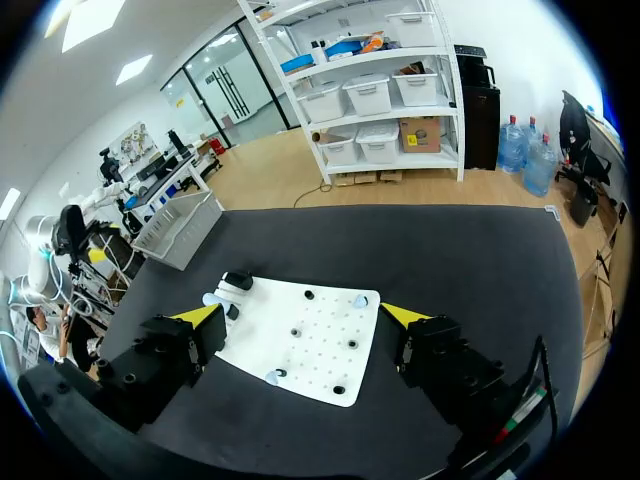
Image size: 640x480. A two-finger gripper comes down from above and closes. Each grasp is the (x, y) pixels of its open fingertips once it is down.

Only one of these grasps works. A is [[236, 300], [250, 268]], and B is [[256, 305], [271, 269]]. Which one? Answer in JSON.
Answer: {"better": "A", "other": "misses"}

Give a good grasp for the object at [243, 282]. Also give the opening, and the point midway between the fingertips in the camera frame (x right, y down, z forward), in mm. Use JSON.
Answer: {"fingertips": [[225, 286], [261, 280]], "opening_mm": 80, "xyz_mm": [-116, 90, 359]}

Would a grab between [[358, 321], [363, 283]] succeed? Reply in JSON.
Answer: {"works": true}

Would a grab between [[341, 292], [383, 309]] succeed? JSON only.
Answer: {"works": true}

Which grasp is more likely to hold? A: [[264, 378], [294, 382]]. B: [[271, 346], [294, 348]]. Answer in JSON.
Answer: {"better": "A", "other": "misses"}

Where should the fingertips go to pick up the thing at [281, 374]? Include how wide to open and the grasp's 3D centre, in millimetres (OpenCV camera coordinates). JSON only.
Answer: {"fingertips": [[259, 374], [301, 379]], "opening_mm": 61, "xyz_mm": [-35, 183, 223]}

